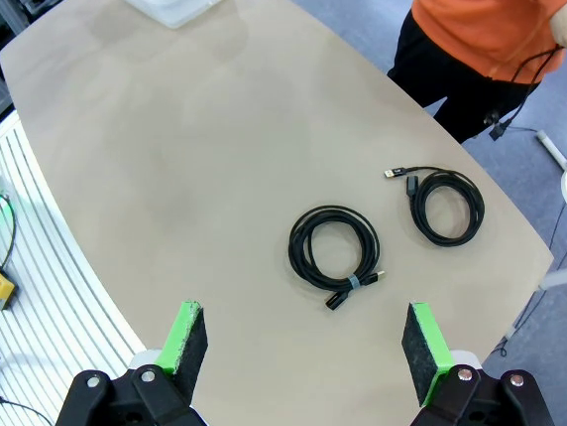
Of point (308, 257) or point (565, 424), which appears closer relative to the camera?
point (308, 257)

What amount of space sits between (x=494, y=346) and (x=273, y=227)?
1.309 ft

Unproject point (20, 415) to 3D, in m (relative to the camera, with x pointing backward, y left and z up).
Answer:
(-0.542, 0.590, -0.444)

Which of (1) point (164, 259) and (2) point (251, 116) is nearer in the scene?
(1) point (164, 259)

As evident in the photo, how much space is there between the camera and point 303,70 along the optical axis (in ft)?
2.001

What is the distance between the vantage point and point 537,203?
1.498 metres

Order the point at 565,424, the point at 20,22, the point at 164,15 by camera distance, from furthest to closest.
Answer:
the point at 20,22 → the point at 565,424 → the point at 164,15

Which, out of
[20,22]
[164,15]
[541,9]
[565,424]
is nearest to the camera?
[541,9]

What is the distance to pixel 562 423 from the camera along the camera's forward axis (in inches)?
45.61

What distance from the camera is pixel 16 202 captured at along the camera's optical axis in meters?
0.688

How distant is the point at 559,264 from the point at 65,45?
2123 millimetres

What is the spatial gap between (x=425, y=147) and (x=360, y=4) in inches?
69.17

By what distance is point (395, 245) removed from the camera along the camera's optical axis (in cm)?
51.8

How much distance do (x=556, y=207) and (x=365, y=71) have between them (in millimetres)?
1568

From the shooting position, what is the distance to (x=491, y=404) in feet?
0.271

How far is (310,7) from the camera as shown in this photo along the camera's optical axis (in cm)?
186.0

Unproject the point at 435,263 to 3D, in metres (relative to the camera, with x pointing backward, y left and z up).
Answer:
(-0.510, -0.233, -0.077)

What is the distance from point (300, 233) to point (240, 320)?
0.149 metres

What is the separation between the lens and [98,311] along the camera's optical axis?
0.620 meters

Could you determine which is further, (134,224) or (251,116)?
(251,116)

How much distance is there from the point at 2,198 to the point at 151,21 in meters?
0.549

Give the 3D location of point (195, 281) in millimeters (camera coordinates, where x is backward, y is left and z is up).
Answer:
(-499, 127, -98)

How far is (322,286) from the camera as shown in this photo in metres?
0.483
